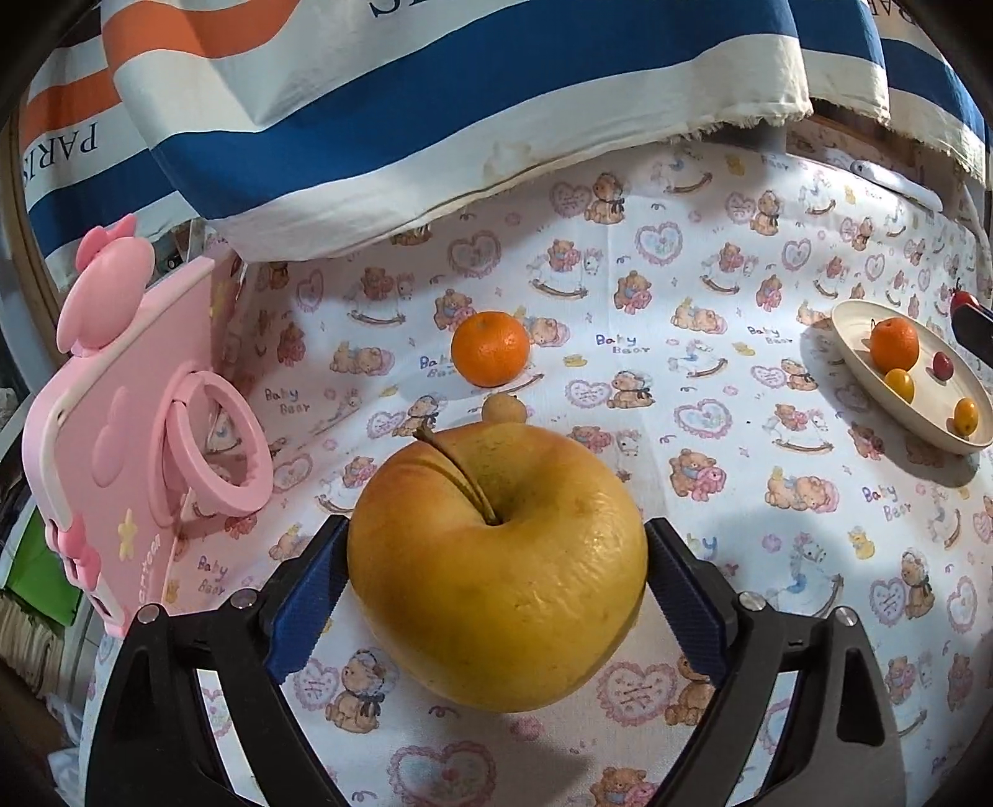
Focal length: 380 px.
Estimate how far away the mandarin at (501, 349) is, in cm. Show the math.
True span ≈ 4.9 cm
Endpoints: (450, 349), (529, 349)
Span in the image = 529 - 450 = 79 px
Distance from the camera = focal length * true span / span in the image = 380 * 4.9 / 79 = 23.6 cm
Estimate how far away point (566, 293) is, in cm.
26.0
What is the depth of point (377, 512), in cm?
9.2
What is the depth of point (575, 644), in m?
0.072
